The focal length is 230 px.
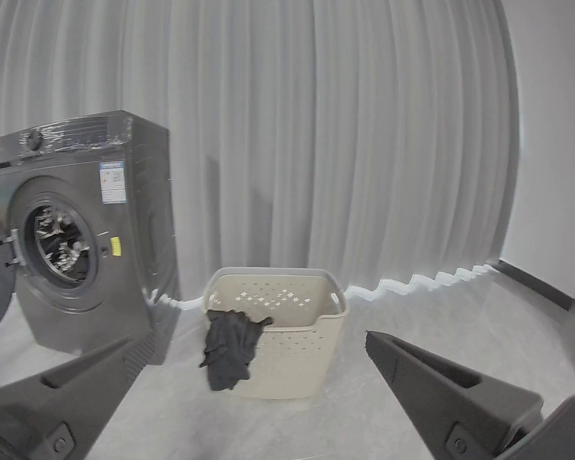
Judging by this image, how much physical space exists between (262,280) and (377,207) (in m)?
0.70

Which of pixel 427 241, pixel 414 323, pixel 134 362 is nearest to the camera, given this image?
pixel 134 362

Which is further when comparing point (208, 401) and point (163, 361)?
point (163, 361)

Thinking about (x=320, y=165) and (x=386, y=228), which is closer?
(x=320, y=165)

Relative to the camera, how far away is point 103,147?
0.43m

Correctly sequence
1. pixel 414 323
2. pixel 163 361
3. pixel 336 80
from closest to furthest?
1. pixel 163 361
2. pixel 336 80
3. pixel 414 323

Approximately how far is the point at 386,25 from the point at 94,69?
1.42 meters

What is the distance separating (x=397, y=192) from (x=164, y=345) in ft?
4.10

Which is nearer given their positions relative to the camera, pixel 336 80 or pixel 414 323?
pixel 336 80

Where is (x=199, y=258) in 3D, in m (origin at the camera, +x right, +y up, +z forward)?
(-0.429, -0.142, 1.055)

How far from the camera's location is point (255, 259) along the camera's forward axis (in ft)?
3.61

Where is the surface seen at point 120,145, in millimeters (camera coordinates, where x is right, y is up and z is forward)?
(-414, 212, 448)

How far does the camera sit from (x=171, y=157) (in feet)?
2.77

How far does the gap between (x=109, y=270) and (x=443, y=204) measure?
1600 mm

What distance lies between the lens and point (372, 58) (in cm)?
87.0

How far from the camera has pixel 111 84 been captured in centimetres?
75.0

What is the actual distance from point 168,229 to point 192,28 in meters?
0.90

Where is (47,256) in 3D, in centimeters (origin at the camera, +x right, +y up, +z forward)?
(-94.8, -12.4, 59.7)

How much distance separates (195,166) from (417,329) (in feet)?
4.20

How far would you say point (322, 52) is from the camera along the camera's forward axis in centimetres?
82.5

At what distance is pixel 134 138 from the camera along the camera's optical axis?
500 millimetres

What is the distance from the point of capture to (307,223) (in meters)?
1.06

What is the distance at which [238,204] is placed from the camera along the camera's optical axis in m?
1.00
